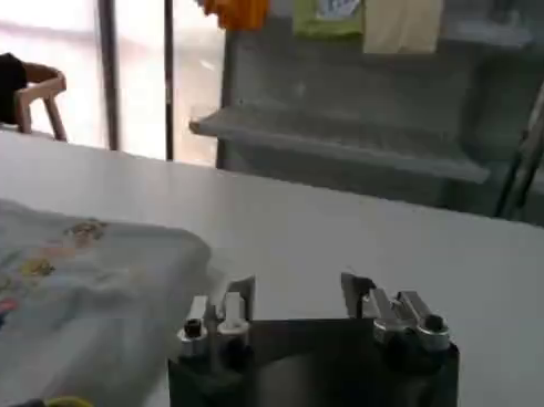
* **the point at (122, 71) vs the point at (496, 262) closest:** The point at (496, 262)
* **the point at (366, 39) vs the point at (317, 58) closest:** The point at (366, 39)
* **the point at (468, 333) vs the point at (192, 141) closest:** The point at (468, 333)
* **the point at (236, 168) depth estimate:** 156 cm
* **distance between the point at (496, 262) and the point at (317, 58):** 113 cm
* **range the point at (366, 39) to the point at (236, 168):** 79 cm
